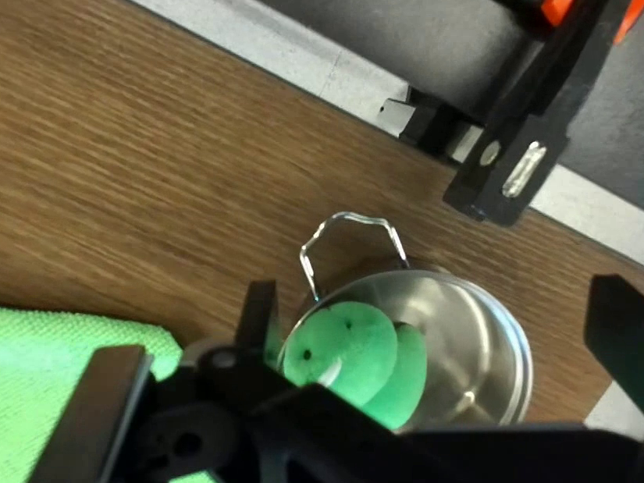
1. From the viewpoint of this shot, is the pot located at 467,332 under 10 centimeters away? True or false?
false
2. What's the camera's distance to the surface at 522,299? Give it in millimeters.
Close to 246 millimeters.
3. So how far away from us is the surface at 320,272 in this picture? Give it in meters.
It's about 0.239 meters away.
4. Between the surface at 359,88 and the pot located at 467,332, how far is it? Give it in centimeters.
Approximately 10.9 centimeters.
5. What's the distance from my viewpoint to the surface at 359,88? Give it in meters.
I'd estimate 0.217 meters.
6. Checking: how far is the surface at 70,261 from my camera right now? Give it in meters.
About 0.234 meters.
